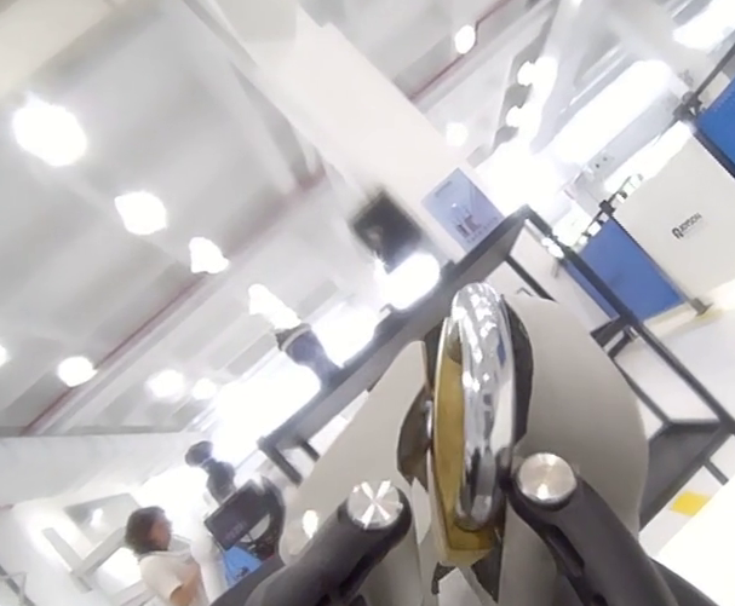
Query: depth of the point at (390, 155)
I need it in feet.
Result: 8.2 feet
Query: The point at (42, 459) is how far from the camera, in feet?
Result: 14.8 feet
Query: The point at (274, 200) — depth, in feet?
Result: 14.3 feet
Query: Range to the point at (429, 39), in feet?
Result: 12.7 feet
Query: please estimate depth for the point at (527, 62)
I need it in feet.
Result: 15.4 feet
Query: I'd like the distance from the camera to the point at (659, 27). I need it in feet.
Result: 14.2 feet
